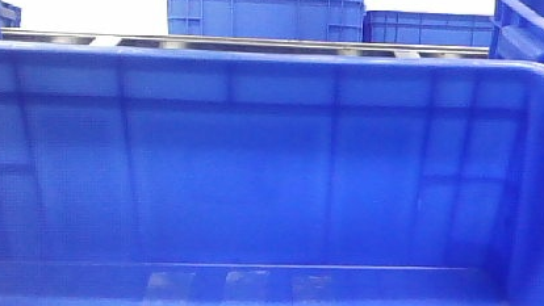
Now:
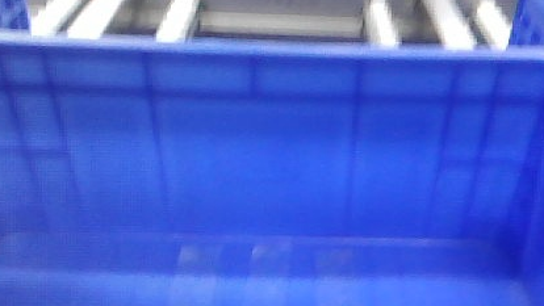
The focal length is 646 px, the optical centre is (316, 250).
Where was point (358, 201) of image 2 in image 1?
[337, 222]
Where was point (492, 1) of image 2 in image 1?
hidden
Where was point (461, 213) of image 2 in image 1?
[444, 235]
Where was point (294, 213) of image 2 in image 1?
[272, 235]
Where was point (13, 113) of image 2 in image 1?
out of view
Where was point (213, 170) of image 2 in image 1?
[186, 187]
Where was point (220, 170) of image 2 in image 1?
[193, 187]
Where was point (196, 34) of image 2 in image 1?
hidden
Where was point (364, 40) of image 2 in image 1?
hidden
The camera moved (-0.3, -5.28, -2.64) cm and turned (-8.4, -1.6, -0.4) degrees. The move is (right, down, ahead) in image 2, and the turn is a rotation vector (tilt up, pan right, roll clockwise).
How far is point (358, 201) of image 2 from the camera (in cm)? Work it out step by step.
Same point in image 1: (337, 222)
Lens distortion: small
Without the rotation = (337, 222) rotated by (8.4, 1.6, 0.4) degrees = (356, 126)
Shift in y = 126 - 201 = -75 px
Pixels from centre = 126 - 250 = -124 px
Depth = (focal length * move down - pixels from centre * move ahead) / shift = (646 * (-5.28) - (-124) * (-2.64)) / (-75) = (-3410.88 - 327.36) / (-75) = -3738.24 / (-75) = 49.8 cm
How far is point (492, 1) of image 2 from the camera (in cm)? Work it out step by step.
Same point in image 1: hidden, so can't triangulate
Estimated depth ≈ 106.4 cm
